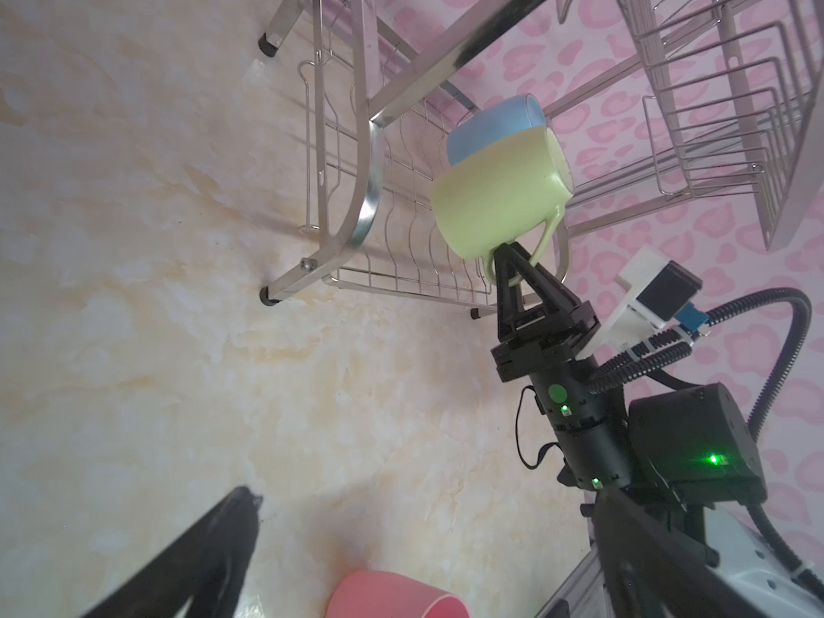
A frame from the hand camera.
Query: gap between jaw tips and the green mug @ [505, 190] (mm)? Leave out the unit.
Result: 245
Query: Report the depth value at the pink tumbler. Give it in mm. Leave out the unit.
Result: 270
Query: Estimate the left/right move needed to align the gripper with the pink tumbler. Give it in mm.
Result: left: 37
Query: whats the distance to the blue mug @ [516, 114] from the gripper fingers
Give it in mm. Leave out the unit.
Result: 395
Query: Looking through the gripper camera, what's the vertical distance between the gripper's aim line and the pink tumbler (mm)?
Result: down: 219
